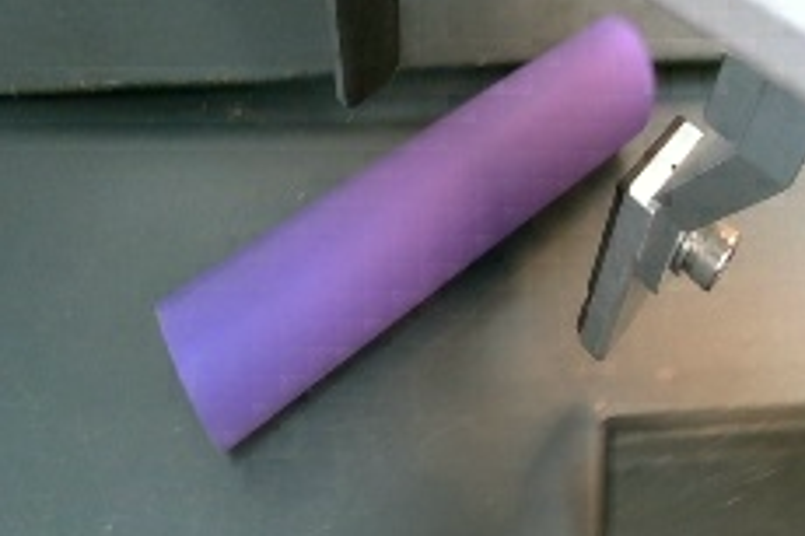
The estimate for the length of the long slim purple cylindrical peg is 14.9 centimeters.
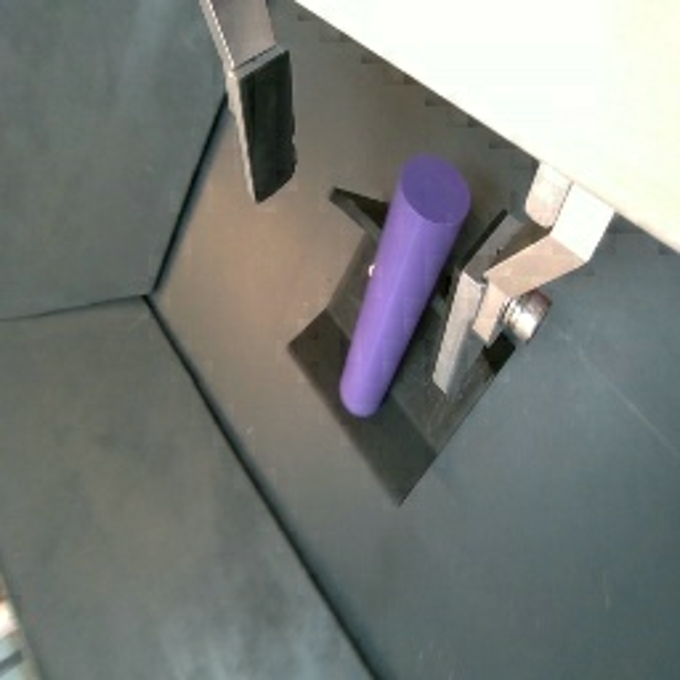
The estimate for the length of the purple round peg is 14.6 centimeters.
